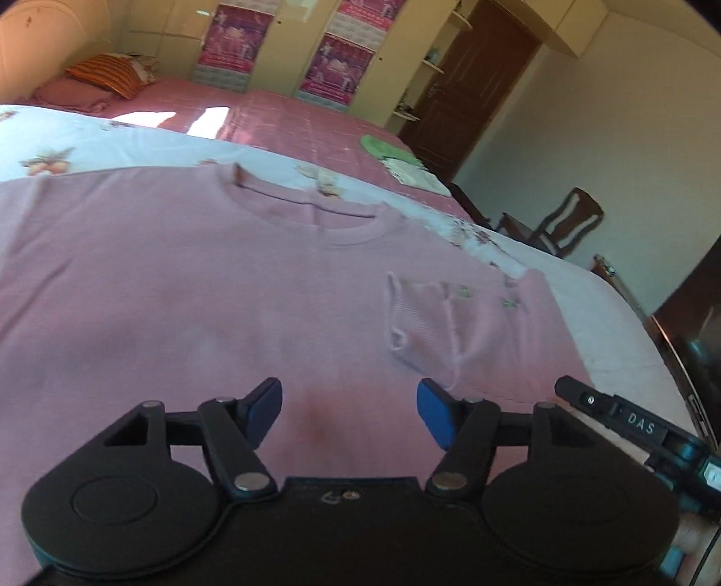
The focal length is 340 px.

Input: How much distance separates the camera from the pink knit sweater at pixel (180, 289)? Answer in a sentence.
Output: Seen from the camera, the pink knit sweater at pixel (180, 289) lies at a depth of 0.19 metres.
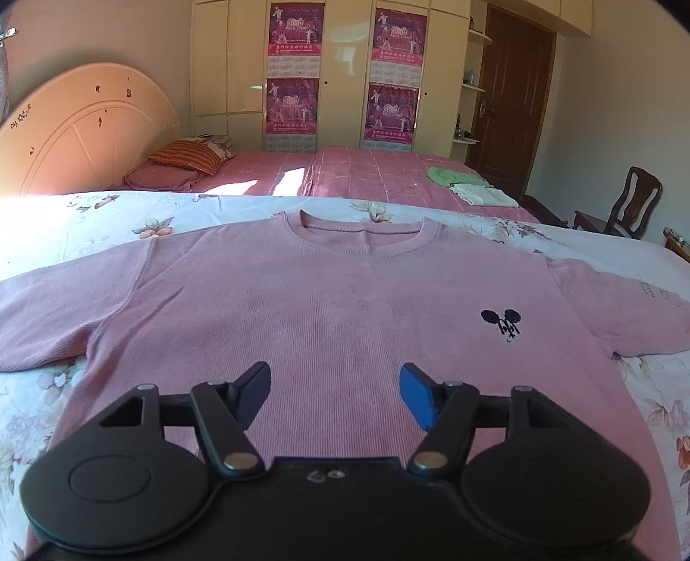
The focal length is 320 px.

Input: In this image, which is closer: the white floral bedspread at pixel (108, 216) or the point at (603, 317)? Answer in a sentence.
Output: Between the point at (603, 317) and the white floral bedspread at pixel (108, 216), the nearer to the camera turns out to be the point at (603, 317).
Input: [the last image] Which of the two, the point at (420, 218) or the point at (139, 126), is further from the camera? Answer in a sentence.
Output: Of the point at (420, 218) and the point at (139, 126), the more remote from the camera is the point at (139, 126).
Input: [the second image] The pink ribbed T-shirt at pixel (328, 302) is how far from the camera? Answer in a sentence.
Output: The distance between the lens and the pink ribbed T-shirt at pixel (328, 302) is 0.29 metres.
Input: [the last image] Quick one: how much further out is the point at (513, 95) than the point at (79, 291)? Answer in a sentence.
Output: The offset in depth of the point at (513, 95) relative to the point at (79, 291) is 2.03 metres.
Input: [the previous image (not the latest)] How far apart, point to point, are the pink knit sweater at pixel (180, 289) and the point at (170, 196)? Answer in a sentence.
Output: The pink knit sweater at pixel (180, 289) and the point at (170, 196) are 0.10 metres apart.
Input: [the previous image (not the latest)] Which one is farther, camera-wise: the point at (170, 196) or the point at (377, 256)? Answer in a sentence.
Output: Given the point at (170, 196) and the point at (377, 256), the farther one from the lens is the point at (377, 256).
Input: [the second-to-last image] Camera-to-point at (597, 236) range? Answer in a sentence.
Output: Measured from the camera, the point at (597, 236) is 1.92 metres away.
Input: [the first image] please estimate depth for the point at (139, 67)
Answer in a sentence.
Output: The camera is separated from the point at (139, 67) by 1.04 metres.
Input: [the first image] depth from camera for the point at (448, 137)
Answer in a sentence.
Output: The estimated depth of the point at (448, 137) from the camera is 2.87 metres.
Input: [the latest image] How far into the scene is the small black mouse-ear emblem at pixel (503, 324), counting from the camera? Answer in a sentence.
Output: Along the camera's viewing axis, the small black mouse-ear emblem at pixel (503, 324) is 0.28 metres out.
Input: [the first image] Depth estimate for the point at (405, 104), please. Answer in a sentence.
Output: The point at (405, 104) has a depth from the camera of 2.48 metres.
